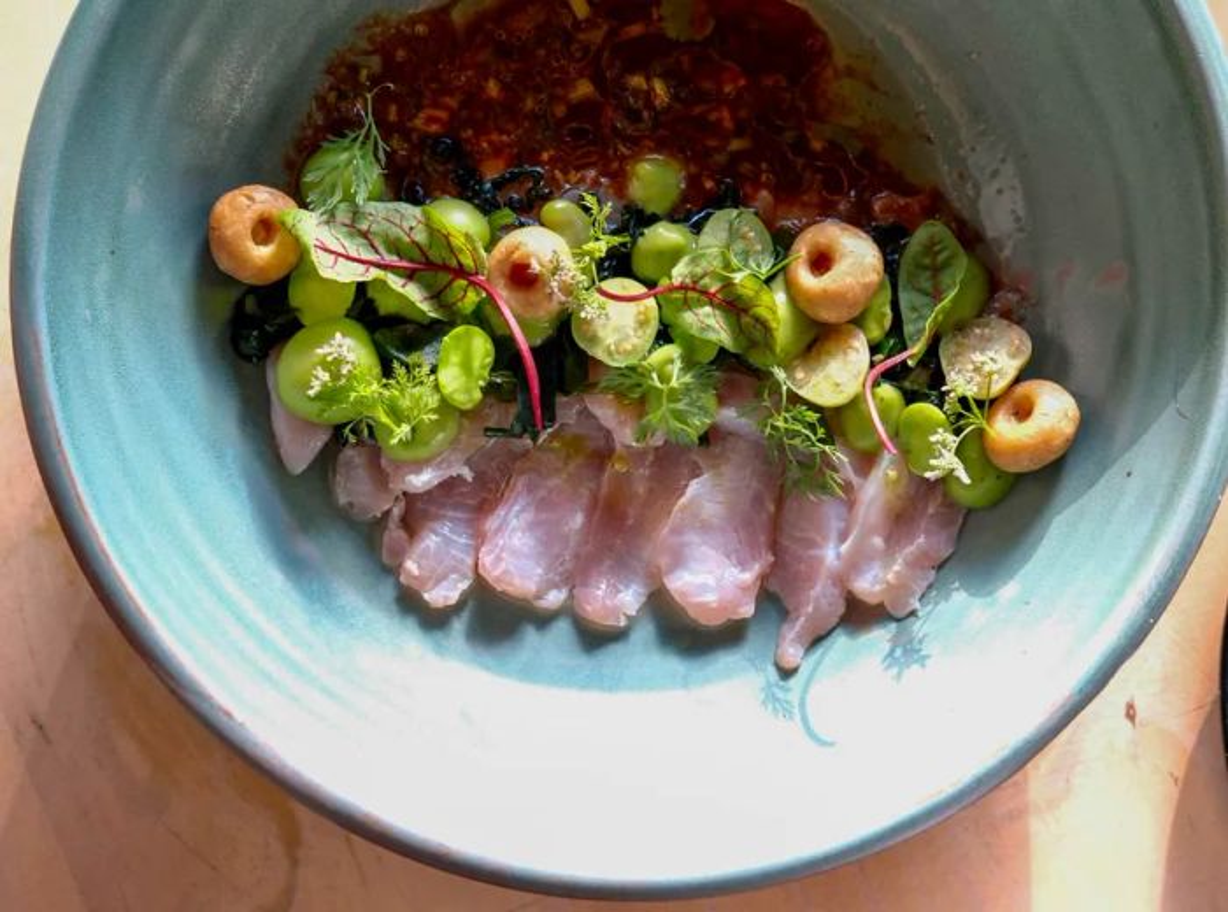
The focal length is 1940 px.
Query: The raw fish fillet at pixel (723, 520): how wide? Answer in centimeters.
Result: 2.1 centimeters wide.
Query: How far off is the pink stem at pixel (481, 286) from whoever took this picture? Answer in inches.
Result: 15.1 inches.
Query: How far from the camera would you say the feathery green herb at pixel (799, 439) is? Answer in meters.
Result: 0.388 meters.
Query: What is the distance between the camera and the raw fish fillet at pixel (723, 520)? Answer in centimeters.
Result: That's 39.8 centimeters.
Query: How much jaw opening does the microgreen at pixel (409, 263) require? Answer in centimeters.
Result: It's about 1.6 centimeters across.
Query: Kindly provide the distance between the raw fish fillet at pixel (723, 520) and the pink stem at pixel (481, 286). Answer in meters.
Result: roughly 0.069 meters
